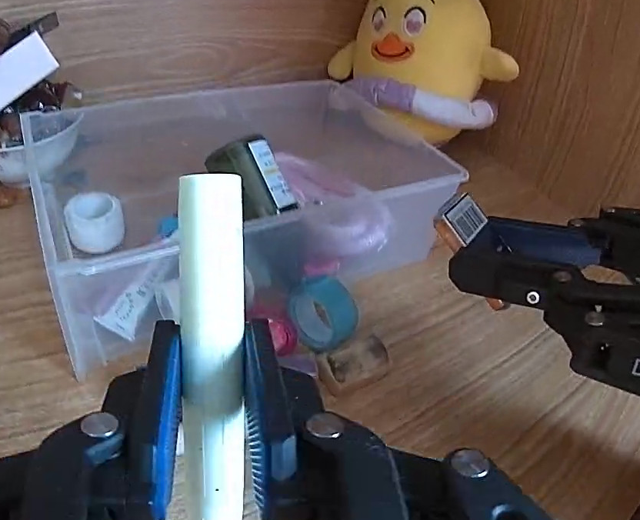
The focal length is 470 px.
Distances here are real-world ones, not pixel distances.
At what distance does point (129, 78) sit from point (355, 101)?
0.685 feet

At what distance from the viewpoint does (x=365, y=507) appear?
0.203 feet

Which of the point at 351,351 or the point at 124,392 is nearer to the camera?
the point at 124,392

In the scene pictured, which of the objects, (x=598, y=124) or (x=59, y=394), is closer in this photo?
(x=59, y=394)

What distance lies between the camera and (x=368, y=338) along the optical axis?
265mm

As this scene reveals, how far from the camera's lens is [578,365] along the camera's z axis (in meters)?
0.134

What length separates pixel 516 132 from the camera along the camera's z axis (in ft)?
1.558

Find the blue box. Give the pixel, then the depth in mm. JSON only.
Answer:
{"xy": [465, 219], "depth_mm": 197}

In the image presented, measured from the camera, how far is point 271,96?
0.361 meters

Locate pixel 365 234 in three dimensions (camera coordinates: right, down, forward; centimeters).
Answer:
(2.7, -1.5, 28.0)

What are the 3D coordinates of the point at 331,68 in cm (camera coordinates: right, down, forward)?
(1.9, -21.2, 50.0)

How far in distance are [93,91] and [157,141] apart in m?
0.118

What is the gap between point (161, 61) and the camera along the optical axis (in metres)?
0.398

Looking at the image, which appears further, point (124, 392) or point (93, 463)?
point (124, 392)

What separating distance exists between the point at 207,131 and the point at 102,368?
0.201m

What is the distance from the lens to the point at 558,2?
376 millimetres

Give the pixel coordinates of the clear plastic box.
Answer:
(438, 181)

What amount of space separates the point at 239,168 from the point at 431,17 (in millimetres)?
259

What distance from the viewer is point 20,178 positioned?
11.60 inches

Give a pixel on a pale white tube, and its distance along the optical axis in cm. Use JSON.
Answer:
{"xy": [211, 258], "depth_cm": 10.8}
